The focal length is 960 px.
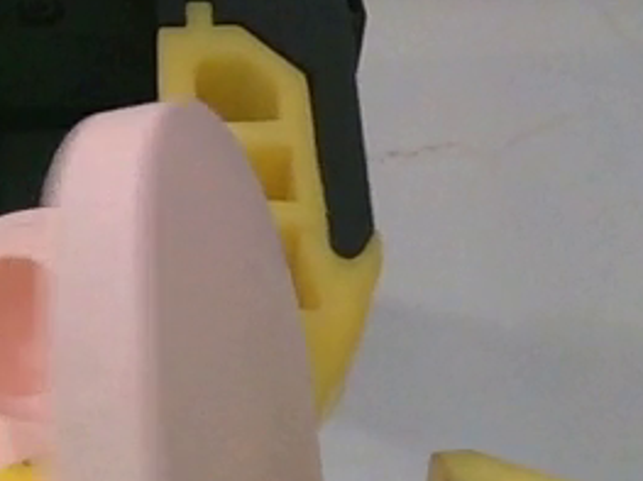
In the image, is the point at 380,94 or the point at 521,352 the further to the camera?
the point at 380,94

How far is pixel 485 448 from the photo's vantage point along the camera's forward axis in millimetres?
451

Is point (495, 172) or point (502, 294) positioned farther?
point (495, 172)

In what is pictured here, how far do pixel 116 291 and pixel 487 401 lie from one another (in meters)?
0.416

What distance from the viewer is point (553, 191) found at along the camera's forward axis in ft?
1.834

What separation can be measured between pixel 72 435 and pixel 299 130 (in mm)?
66

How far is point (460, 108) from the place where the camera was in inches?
24.14

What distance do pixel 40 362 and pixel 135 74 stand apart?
0.068 meters

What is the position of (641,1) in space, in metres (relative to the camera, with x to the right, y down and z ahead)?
(0.229, -0.172, 0.687)

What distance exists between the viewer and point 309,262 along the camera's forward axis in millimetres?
118

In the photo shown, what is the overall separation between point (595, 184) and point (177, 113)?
0.512 metres

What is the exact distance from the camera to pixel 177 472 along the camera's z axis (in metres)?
0.065

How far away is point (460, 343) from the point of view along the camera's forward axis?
1.607 ft

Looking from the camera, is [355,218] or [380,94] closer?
[355,218]

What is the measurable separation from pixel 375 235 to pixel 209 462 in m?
0.055

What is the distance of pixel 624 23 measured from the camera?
669mm

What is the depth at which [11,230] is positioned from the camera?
10.6 centimetres

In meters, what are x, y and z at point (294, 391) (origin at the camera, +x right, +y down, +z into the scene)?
(-0.002, 0.013, 0.087)

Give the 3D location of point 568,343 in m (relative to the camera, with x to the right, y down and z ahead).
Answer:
(0.121, 0.050, 0.488)

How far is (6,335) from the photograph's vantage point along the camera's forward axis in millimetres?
105

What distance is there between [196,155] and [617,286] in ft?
1.516

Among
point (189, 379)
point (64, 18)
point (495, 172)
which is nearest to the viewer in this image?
point (189, 379)

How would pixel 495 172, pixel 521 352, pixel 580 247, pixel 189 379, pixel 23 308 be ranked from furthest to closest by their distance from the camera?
pixel 495 172
pixel 580 247
pixel 521 352
pixel 23 308
pixel 189 379
